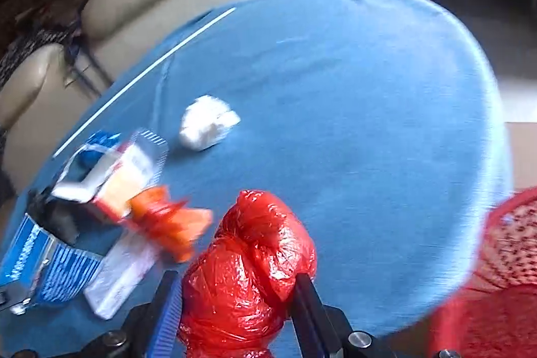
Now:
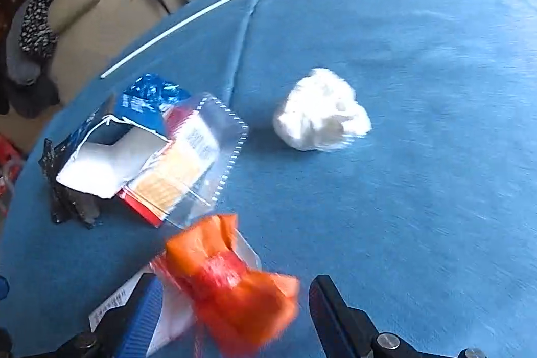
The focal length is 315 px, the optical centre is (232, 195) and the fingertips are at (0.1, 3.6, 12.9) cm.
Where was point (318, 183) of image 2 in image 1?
[215, 163]
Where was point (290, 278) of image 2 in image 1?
[205, 208]
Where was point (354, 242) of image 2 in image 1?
[240, 185]
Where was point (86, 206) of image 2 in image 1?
[68, 230]
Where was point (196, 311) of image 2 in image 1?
[153, 237]
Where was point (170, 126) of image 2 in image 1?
[119, 154]
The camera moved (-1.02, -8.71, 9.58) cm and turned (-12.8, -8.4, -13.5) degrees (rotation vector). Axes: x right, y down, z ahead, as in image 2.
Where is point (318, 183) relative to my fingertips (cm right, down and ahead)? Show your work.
Same point in image 1: (215, 163)
Lens distortion: small
Corrected for the turn = (215, 163) rotated by (12.8, 8.4, 13.5) degrees = (278, 91)
Disparity in y = 91 - 183 = -92 px
Pixels from centre = 91 - 195 = -104 px
Depth = (focal length × move down - pixels from centre × move ahead) / disparity = (315 × (-8.71) - (-104) × 9.58) / (-92) = (-2743.65 - (-996.32)) / (-92) = -1747.33 / (-92) = 19.0 cm
Right of the camera = (x - centre x) × depth / focal length = (318 - 232) × 19.0 / 315 = 5.2 cm
Down from the camera = (y - centre y) × depth / focal length = (183 - 195) × 19.0 / 315 = -0.7 cm
Offset = (right, down, depth) - fingertips = (5.2, -0.7, 19.0) - (0.1, 3.6, 12.9) = (5.1, -4.3, 6.1) cm
Between the fingers? no
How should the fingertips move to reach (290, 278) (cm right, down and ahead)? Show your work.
Same point in image 1: (205, 208)
Lens distortion: small
Corrected for the turn = (205, 208) rotated by (12.8, 8.4, 13.5) degrees = (257, 136)
Disparity in y = 136 - 278 = -142 px
Pixels from centre = 136 - 195 = -59 px
Depth = (focal length × move down - pixels from centre × move ahead) / disparity = (315 × (-8.71) - (-59) × 9.58) / (-142) = (-2743.65 - (-565.22)) / (-142) = -2178.43 / (-142) = 15.3 cm
Right of the camera ≈ 3.0 cm
Down from the camera ≈ 4.2 cm
Offset = (right, down, depth) - fingertips = (3.0, 4.2, 15.3) - (0.1, 3.6, 12.9) = (2.9, 0.6, 2.4) cm
Between the fingers? no
